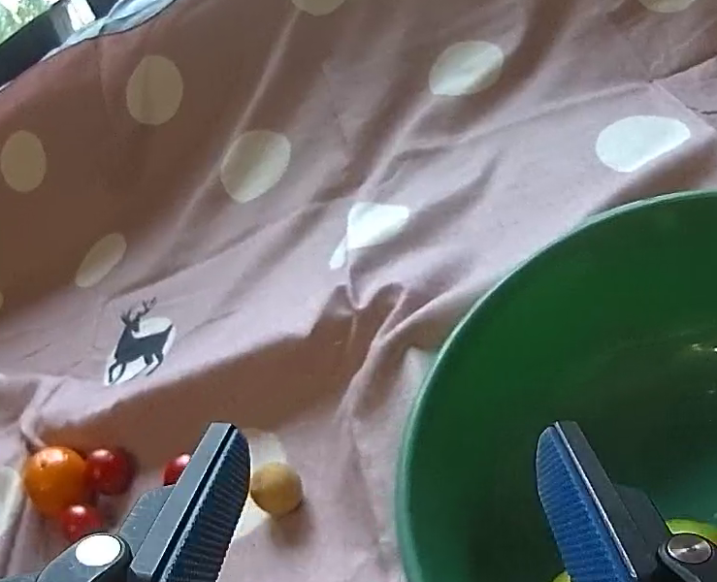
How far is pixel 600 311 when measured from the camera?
224 mm

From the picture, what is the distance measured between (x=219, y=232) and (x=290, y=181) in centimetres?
7.2

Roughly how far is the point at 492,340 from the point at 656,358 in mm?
76

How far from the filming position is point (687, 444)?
20.7cm

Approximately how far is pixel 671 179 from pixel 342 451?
23.8cm

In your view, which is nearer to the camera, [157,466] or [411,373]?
[411,373]

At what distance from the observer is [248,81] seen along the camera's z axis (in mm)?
535

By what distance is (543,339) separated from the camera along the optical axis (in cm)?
22.2

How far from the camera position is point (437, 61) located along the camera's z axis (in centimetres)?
48.6

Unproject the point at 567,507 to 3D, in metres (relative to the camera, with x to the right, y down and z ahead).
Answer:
(0.036, 0.038, 0.095)

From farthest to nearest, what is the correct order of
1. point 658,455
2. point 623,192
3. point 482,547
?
point 623,192
point 658,455
point 482,547

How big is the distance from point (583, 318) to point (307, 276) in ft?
0.70

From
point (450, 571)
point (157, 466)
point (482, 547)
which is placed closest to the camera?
point (450, 571)

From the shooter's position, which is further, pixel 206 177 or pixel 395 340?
pixel 206 177

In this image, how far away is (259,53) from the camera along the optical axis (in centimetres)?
53.2

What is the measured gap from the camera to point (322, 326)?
1.035 ft

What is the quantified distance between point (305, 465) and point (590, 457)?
0.21 meters

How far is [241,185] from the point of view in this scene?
502 millimetres

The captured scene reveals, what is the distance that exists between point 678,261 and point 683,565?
17.3 centimetres

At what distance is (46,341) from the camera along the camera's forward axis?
50.1cm

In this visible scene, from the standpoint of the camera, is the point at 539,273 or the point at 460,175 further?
the point at 460,175

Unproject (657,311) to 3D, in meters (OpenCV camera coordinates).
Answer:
(0.121, 0.009, 0.222)

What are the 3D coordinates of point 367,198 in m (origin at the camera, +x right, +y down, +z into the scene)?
(0.006, -0.064, 0.413)
